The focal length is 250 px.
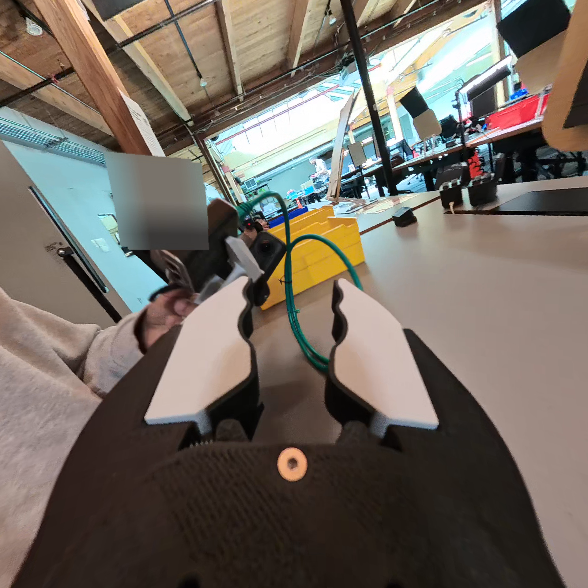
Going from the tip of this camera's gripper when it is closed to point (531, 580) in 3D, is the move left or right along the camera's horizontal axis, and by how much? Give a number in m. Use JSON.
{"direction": "right", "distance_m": 0.039}

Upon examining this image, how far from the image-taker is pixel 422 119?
2.334 m

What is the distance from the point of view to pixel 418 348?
8.5cm

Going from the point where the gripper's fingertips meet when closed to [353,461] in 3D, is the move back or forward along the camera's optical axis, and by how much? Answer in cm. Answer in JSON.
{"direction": "back", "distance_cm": 9.4}

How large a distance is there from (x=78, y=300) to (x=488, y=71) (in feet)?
16.431

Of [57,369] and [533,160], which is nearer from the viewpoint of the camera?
[57,369]

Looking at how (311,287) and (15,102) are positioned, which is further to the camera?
(15,102)

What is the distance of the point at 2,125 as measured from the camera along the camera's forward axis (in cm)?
284.6

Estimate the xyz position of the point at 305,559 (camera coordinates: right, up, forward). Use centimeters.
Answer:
(0.2, -4.2, 3.9)

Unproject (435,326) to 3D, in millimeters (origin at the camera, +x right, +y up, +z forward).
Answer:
(166, -39, 290)

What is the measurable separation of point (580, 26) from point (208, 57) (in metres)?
5.555

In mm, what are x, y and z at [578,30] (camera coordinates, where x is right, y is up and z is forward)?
(286, 265, 248)

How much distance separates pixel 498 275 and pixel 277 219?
4.096 feet

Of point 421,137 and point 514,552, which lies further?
point 421,137

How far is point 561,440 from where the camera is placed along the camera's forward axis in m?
0.155

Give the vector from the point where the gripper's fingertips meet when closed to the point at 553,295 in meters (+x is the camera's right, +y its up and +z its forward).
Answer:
(0.272, -0.009, 0.113)

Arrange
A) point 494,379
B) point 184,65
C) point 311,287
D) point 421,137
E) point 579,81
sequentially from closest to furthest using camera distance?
point 494,379, point 579,81, point 311,287, point 421,137, point 184,65

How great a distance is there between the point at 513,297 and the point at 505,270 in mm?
69

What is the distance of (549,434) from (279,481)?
0.685 feet

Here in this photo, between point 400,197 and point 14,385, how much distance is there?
1.203 meters

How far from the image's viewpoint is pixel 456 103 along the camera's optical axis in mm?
1794

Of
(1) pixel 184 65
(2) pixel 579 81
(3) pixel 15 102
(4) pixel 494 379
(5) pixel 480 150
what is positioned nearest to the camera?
(4) pixel 494 379

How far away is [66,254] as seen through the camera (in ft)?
2.430

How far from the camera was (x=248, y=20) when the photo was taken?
3729 millimetres

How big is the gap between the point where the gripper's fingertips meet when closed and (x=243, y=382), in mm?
82

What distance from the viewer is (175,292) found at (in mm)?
250

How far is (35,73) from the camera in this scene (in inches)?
117.15
